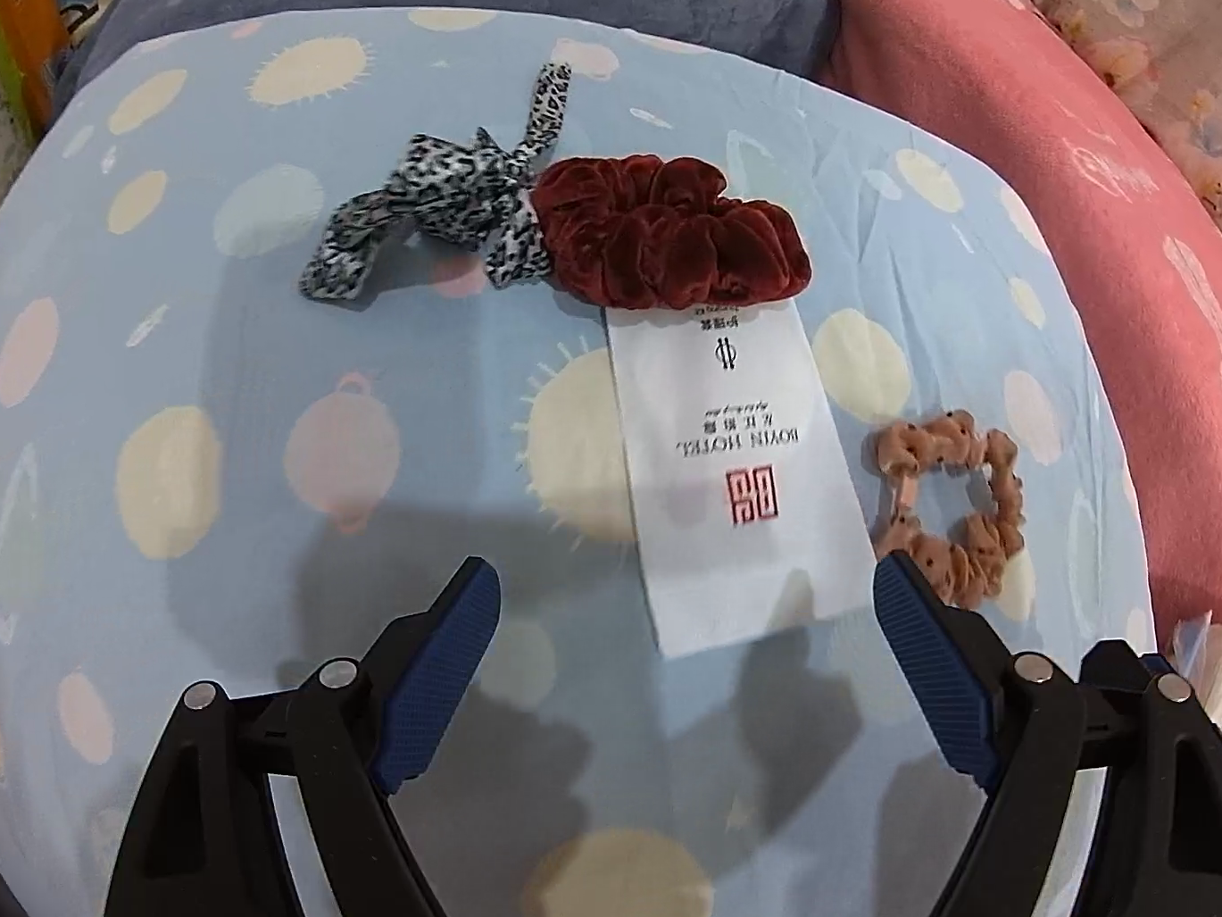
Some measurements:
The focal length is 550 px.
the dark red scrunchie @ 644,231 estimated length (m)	0.076
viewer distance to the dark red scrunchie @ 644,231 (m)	0.147
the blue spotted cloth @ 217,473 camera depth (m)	0.113
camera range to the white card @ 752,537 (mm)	157
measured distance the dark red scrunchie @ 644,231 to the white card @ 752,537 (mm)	93
